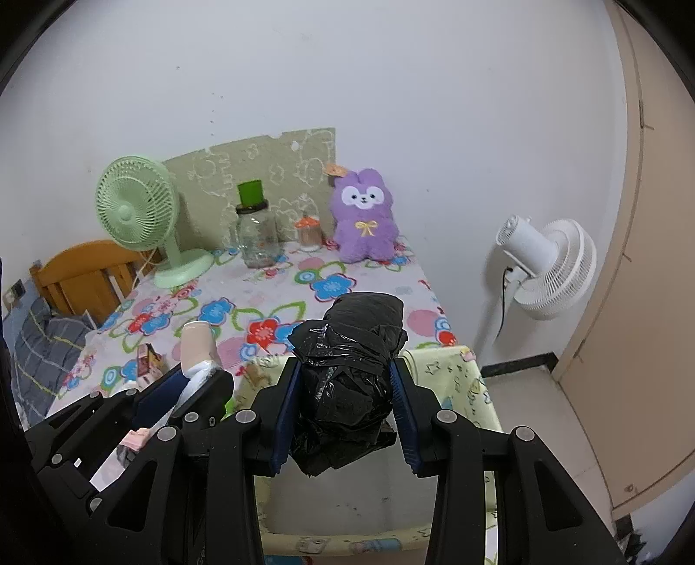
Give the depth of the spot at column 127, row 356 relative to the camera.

34.7 cm or so.

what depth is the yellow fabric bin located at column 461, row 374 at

It's 21.3 cm away.

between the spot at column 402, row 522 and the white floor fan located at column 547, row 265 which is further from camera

It's the white floor fan located at column 547, row 265.

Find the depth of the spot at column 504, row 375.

Estimated at 110.7 cm.

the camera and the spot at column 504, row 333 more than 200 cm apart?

no

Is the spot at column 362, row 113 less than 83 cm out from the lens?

yes

